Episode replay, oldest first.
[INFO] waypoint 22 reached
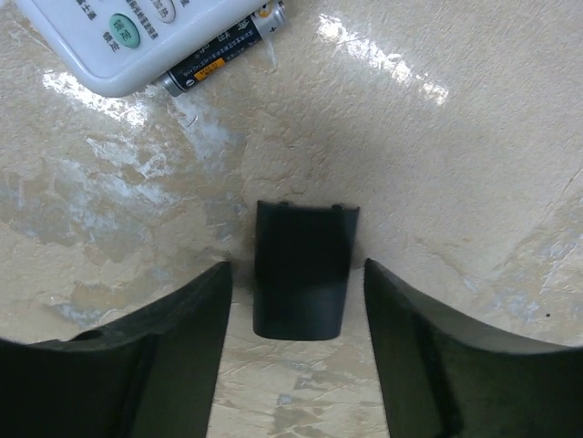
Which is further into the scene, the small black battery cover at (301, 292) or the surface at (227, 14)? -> The small black battery cover at (301, 292), I'd say.
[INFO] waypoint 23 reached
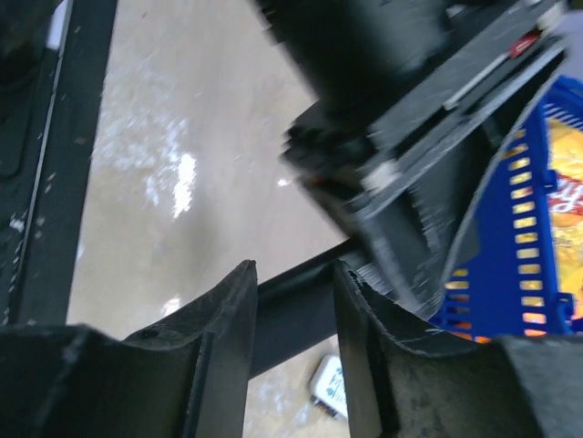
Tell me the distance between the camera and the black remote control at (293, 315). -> Estimated at 150 millimeters.
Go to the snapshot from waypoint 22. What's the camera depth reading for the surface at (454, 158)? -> About 135 millimeters from the camera.
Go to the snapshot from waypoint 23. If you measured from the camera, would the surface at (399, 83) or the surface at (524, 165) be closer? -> The surface at (399, 83), by the look of it.
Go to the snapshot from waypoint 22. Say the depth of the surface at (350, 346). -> 177 millimeters or so.
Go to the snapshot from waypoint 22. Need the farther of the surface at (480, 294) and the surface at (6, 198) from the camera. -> That would be the surface at (480, 294).
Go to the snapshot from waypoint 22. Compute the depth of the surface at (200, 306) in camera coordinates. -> The surface at (200, 306) sits about 102 millimeters away.
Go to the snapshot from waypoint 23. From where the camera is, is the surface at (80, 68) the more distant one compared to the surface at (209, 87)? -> No.
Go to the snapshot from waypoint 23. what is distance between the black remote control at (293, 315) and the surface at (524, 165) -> approx 348 millimeters
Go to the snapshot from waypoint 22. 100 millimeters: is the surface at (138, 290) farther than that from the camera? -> Yes.
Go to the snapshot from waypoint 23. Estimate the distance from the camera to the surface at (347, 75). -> I'd estimate 117 millimeters.
